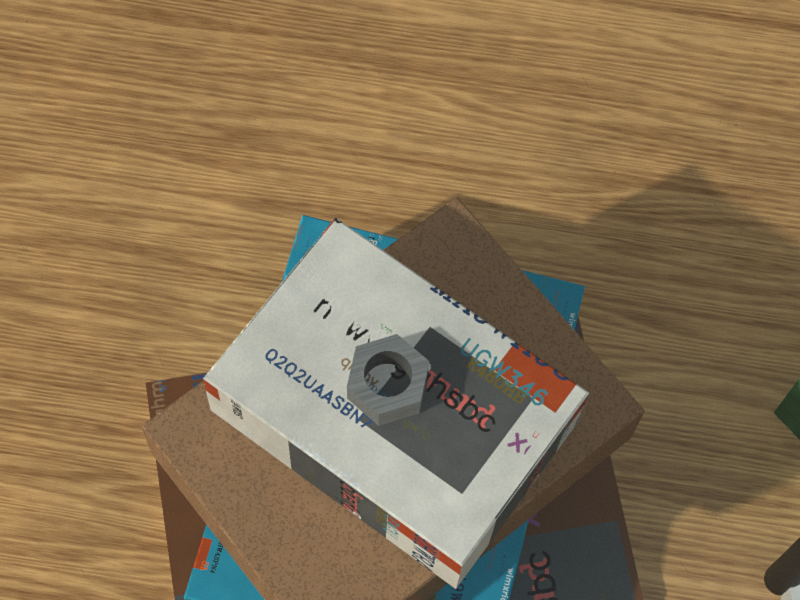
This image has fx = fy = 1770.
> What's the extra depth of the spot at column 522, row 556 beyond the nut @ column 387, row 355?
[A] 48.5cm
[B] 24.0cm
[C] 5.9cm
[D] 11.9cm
[D]
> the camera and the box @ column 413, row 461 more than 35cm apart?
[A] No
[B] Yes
[B]
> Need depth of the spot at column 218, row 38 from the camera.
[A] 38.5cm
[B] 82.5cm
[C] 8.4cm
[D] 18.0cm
[B]
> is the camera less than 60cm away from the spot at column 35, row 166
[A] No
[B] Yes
[A]
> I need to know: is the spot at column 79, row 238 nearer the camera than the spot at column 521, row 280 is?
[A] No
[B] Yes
[A]
